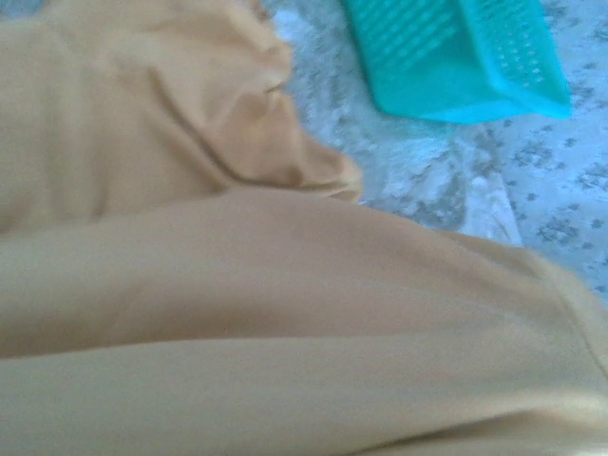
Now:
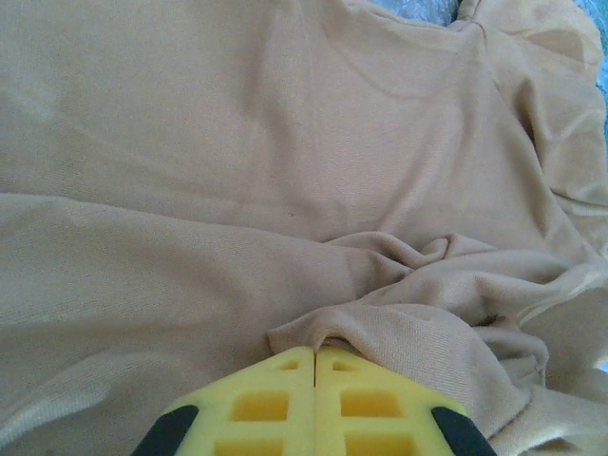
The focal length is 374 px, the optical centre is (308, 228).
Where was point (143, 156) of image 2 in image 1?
out of view
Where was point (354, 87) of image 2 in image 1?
out of view
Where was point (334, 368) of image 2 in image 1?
moved
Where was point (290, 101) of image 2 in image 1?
out of view
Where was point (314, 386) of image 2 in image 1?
moved
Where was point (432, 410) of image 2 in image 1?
on the gripper
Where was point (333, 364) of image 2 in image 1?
moved
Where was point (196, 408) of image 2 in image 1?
on the gripper
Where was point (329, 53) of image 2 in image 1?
out of view
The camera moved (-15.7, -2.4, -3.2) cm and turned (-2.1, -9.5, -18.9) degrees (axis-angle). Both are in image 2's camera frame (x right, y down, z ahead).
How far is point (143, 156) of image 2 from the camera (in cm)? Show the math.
In image 1: out of view, so can't triangulate
Depth ≈ 9.9 cm
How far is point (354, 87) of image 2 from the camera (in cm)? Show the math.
In image 1: out of view, so can't triangulate
Depth ≈ 14.2 cm
